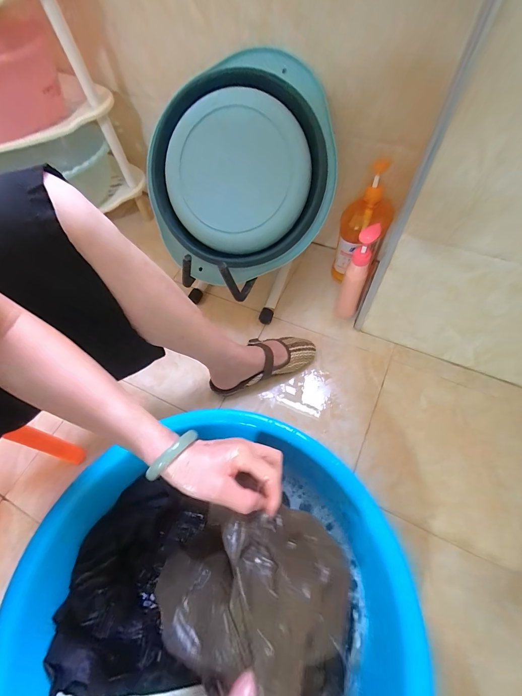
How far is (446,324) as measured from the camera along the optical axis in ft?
1.93

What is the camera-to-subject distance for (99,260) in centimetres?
34.5

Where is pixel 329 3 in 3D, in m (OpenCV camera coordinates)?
(0.097, -0.485, 0.422)

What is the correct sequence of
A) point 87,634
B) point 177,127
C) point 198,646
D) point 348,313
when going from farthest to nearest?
point 348,313 → point 177,127 → point 87,634 → point 198,646

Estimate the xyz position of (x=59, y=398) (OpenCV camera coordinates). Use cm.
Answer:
(-20.3, 5.1, 30.2)

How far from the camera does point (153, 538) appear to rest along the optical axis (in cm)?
48.2

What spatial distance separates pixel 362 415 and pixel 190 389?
0.38 metres

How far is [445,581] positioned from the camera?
49.2 cm

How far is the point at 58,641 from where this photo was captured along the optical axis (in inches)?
15.06

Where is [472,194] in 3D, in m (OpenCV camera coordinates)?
(0.272, -0.197, 0.385)

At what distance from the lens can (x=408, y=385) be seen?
0.64 meters

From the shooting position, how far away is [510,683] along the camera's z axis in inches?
16.89

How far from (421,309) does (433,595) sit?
0.48 meters

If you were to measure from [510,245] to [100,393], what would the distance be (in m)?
0.55

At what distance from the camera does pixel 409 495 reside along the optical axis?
1.788ft

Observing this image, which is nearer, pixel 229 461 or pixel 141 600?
pixel 229 461

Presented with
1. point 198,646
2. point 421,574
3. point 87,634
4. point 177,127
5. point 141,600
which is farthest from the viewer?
point 177,127

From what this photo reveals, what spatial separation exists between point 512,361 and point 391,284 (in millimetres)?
287

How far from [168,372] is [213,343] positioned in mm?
220

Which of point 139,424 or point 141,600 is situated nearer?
point 139,424

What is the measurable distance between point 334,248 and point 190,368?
0.52 meters

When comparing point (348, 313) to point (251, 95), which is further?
point (348, 313)

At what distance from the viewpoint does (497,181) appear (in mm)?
364
